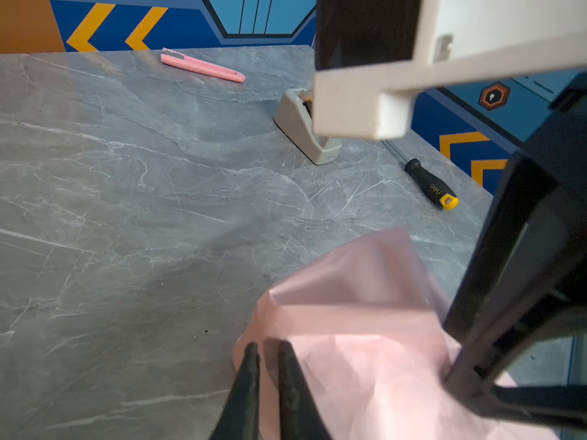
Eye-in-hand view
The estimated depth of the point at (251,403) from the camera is 6.6 centimetres.
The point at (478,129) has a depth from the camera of 54.8 centimetres.
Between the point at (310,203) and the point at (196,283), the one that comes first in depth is the point at (196,283).
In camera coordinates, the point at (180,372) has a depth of 18.3 centimetres.
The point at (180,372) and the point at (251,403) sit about 15.2 centimetres from each other.
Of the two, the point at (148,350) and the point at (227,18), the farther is the point at (227,18).
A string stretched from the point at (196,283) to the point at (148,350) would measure 6.1 centimetres.
